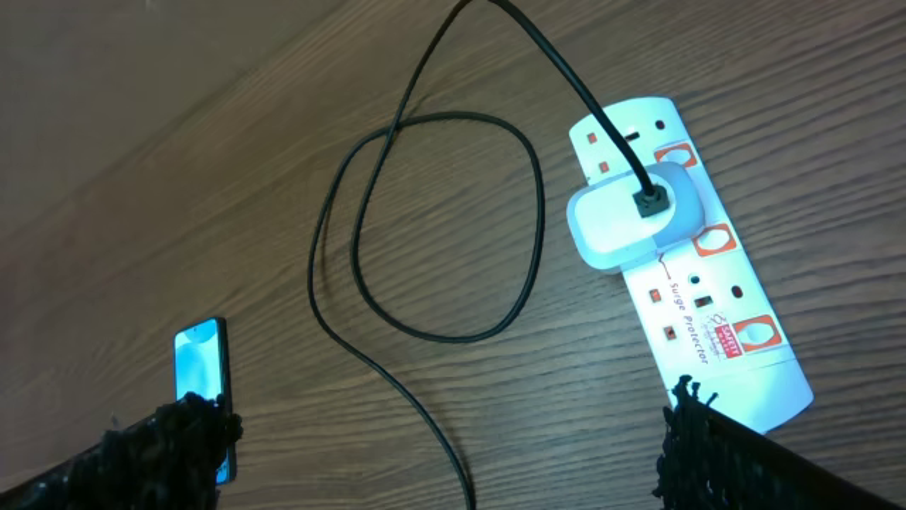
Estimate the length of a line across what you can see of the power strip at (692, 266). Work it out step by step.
True size ≈ 6.6 cm
Endpoints: (631, 296), (741, 243)
Size in the image = √((741 - 631)² + (296 - 243)²) = 122 px
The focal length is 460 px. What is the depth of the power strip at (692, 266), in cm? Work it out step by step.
Distance from the camera = focal length · true size / size in the image = 460 · 6.6 / 122 = 24.9 cm
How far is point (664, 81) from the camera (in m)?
0.311
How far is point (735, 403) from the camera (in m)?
0.237
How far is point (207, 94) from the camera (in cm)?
56.6
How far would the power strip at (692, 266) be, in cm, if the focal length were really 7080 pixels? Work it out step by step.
Distance from the camera = focal length · true size / size in the image = 7080 · 6.6 / 122 = 383.0 cm
